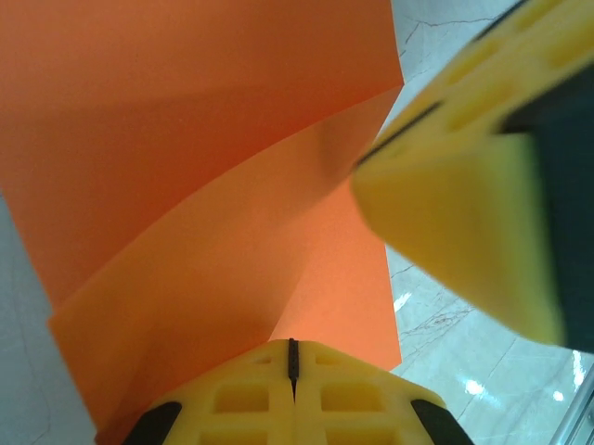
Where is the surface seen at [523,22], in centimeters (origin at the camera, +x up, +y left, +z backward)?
(3.4, -3.9, -6.0)

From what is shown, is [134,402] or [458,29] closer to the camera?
[134,402]

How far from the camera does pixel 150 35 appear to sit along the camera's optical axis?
7.7 centimetres

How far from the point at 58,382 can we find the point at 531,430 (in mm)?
236

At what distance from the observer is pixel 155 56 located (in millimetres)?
78

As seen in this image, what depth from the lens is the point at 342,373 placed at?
72 millimetres

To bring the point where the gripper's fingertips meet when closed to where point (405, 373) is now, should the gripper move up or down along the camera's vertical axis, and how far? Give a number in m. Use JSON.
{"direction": "down", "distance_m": 0.022}

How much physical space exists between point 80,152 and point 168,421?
0.055 metres

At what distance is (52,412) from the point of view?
77 millimetres

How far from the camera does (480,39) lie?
0.071 m

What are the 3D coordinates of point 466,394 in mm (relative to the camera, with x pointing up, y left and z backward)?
(-77, -78, -162)

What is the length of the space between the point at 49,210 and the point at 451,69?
0.085m

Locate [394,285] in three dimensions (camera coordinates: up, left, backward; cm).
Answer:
(-2.2, -3.7, -12.9)

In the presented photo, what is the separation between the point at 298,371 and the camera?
0.073m

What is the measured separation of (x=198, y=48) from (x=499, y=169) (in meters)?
0.069

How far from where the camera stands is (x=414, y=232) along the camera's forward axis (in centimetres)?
6.2

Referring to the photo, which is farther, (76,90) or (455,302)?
(455,302)

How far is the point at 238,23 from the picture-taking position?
85 mm

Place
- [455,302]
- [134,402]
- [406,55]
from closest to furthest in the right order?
1. [134,402]
2. [406,55]
3. [455,302]

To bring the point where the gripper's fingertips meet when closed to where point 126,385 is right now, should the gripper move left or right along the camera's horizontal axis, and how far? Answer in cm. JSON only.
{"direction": "left", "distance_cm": 3.8}

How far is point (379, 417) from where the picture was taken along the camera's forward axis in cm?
5.8

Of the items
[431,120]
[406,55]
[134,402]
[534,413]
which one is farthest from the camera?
[534,413]

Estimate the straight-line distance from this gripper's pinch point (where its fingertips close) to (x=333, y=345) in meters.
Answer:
0.024

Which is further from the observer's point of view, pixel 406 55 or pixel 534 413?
pixel 534 413

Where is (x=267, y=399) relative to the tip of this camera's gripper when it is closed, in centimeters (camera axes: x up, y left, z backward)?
(0.1, 0.5, 2.3)

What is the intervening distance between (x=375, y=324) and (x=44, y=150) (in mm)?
106
